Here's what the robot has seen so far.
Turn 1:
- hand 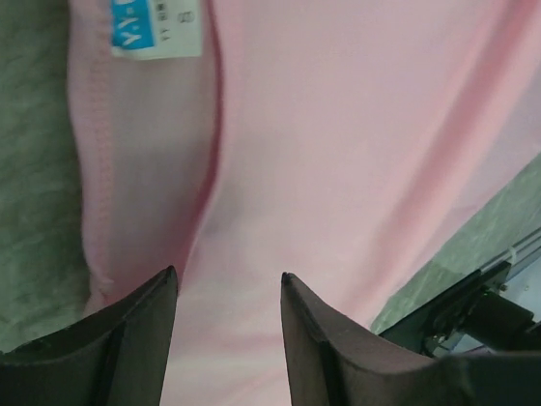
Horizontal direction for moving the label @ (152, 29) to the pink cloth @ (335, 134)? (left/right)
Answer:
Right
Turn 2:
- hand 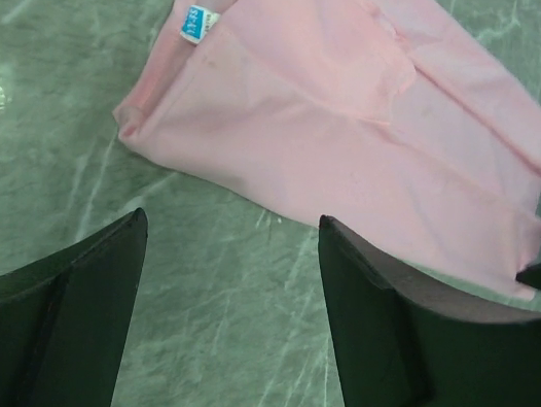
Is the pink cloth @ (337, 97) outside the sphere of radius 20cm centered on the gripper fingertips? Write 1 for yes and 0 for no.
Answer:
1
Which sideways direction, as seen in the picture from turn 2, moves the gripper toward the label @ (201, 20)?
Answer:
Left
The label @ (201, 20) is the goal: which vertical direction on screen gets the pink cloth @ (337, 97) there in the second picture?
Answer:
Up
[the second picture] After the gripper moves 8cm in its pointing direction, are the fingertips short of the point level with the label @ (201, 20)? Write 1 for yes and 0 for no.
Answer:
1
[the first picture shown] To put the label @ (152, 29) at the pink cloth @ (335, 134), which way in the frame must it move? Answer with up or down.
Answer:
Down
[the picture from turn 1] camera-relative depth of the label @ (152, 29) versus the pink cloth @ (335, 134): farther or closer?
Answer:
Closer
